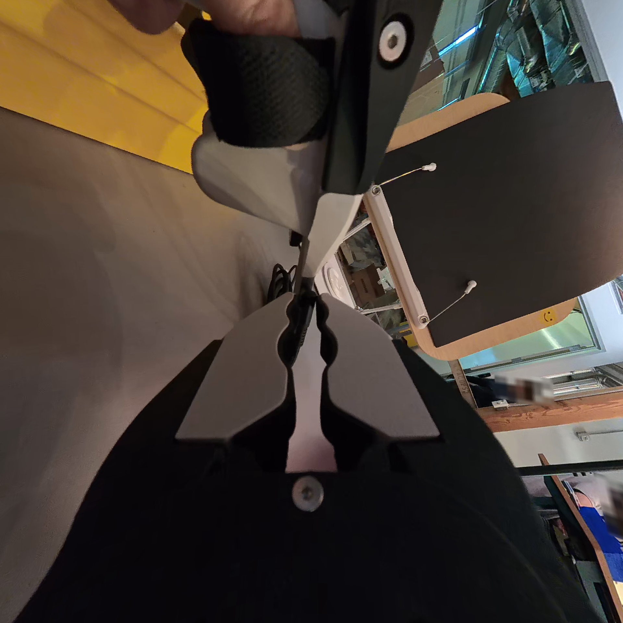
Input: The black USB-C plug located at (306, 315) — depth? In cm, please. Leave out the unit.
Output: 14.2
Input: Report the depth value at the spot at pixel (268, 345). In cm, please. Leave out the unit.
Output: 9.4
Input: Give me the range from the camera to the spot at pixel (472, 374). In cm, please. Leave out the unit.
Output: 379.2
